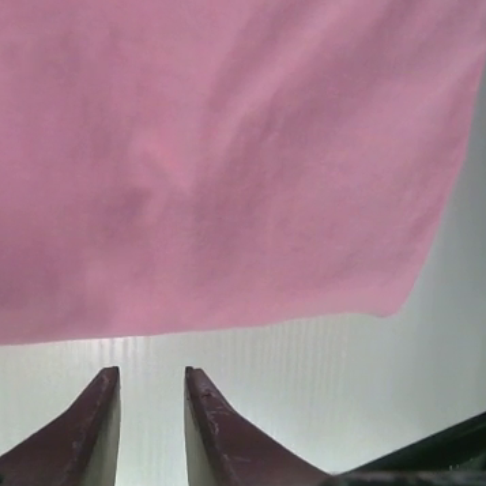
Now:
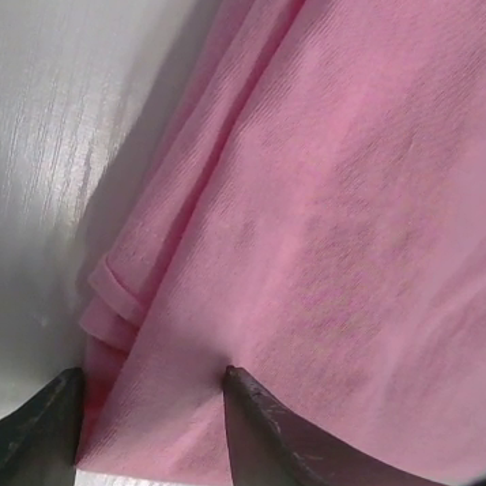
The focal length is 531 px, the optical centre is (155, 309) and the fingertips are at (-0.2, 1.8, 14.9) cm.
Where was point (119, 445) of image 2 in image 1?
out of view
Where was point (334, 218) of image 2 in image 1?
[31, 38]
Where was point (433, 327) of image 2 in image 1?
[230, 135]
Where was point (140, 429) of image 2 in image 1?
out of view
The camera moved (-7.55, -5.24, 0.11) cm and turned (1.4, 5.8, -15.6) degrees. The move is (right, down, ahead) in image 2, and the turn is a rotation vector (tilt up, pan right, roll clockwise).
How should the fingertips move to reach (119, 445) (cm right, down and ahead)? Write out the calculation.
In image 1: out of view, so can't triangulate
Depth ≈ 14.0 cm
Right of the camera = (x - centre x) × depth / focal length = (119 - 155) × 14.0 / 531 = -0.9 cm
Down from the camera = (y - centre y) × depth / focal length = (445 - 309) × 14.0 / 531 = 3.6 cm
From the fingertips = (right, down, depth) - fingertips = (-0.9, 3.6, 14.0) - (-0.2, 1.8, 14.9) = (-0.7, 1.8, -0.9) cm
Would closing now pinch that exact spot? yes
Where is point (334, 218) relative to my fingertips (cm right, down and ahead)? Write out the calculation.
In image 1: (31, 38)
Lens distortion: small
Without the rotation = (31, 38) rotated by (-1.4, -5.8, 15.6) degrees = (53, 18)
Shift in x = 53 - 334 = -281 px
Pixels from centre = 53 - 155 = -102 px
Depth = (focal length × move right - pixels from centre × move ahead) / shift = (531 × (-7.55) - (-102) × 0.11) / (-281) = (-4009.05 - (-11.22)) / (-281) = -3997.83 / (-281) = 14.2 cm
Right of the camera = (x - centre x) × depth / focal length = (334 - 155) × 14.2 / 531 = 4.8 cm
Down from the camera = (y - centre y) × depth / focal length = (218 - 309) × 14.2 / 531 = -2.4 cm
From the fingertips = (right, down, depth) - fingertips = (4.8, -2.4, 14.2) - (-0.2, 1.8, 14.9) = (5.0, -4.2, -0.7) cm
Would closing now pinch that exact spot? no
